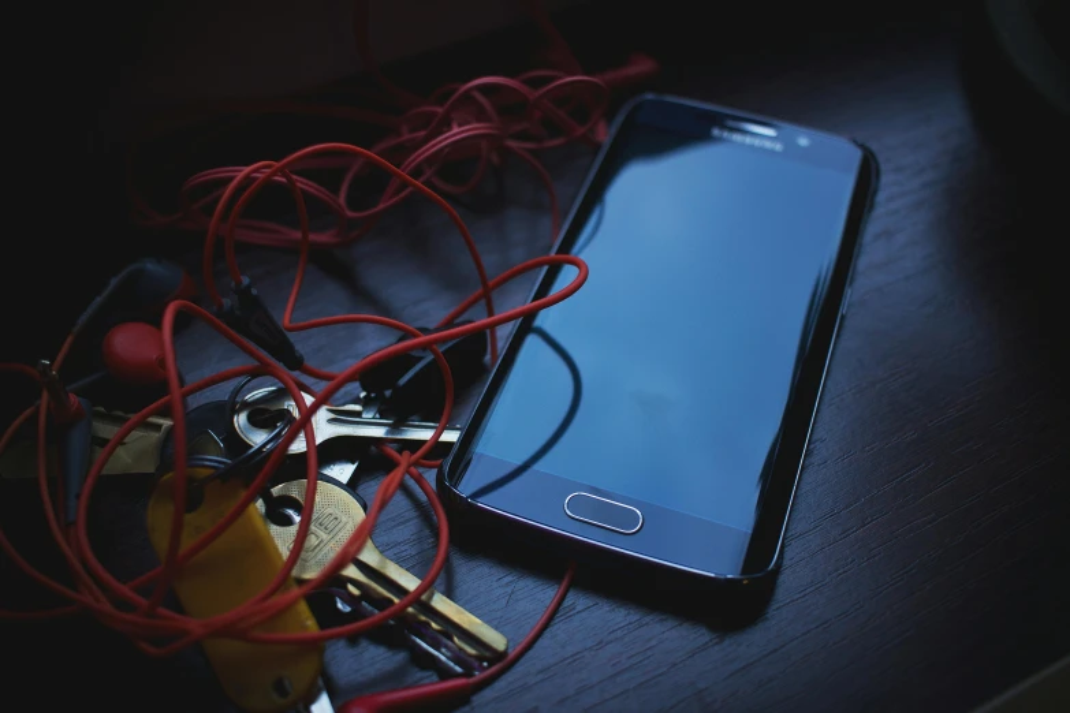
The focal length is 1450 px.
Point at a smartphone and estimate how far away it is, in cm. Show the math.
Location: (677, 346)
Edges: (574, 547), (783, 124)
Apparent size = √((783 − 574)² + (547 − 124)²) = 472 px
Real size ≈ 10.9 cm
Depth = focal length × real size ÷ apparent size = 1450 × 10.9 ÷ 472 = 33.5 cm
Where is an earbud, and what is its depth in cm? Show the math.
Location: (134, 353)
Edges: (110, 329), (163, 380)
Apparent size = √((163 − 110)² + (380 − 329)²) = 74 px
Real size ≈ 1.6 cm
Depth = focal length × real size ÷ apparent size = 1450 × 1.6 ÷ 74 = 31.4 cm
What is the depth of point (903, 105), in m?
0.39
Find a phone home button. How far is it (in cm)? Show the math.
Location: (603, 512)
Edges: (565, 501), (641, 523)
Apparent size = √((641 − 565)² + (523 − 501)²) = 79 px
Real size ≈ 1.7 cm
Depth = focal length × real size ÷ apparent size = 1450 × 1.7 ÷ 79 = 31.2 cm
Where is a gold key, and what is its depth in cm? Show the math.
Location: (373, 567)
Edges: (272, 493), (499, 657)
Apparent size = √((499 − 272)² + (657 − 493)²) = 280 px
Real size ≈ 5.8 cm
Depth = focal length × real size ÷ apparent size = 1450 × 5.8 ÷ 280 = 30.0 cm
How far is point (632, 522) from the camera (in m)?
0.31
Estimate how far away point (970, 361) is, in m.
0.35
